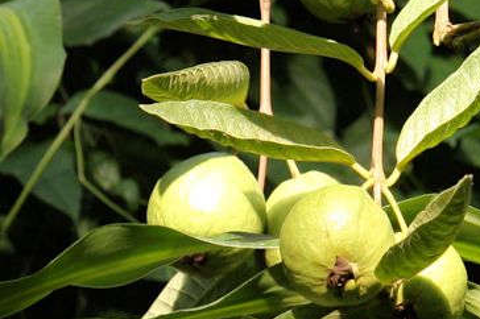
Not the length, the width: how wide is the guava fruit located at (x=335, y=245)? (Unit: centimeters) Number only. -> 5.7
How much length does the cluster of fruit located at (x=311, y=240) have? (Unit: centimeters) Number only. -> 15.8
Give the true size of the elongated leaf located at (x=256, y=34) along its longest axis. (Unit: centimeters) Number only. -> 12.0
